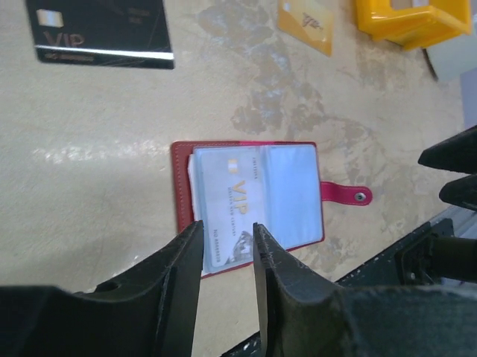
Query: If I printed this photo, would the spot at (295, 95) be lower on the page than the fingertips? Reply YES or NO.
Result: NO.
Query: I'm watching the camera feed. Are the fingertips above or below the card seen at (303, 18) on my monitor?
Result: In the picture, the fingertips are below the card seen at (303, 18).
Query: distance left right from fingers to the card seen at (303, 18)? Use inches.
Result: Roughly 2.9 in to the right for the card seen at (303, 18).
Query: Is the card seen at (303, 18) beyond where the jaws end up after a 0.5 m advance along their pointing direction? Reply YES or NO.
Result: NO
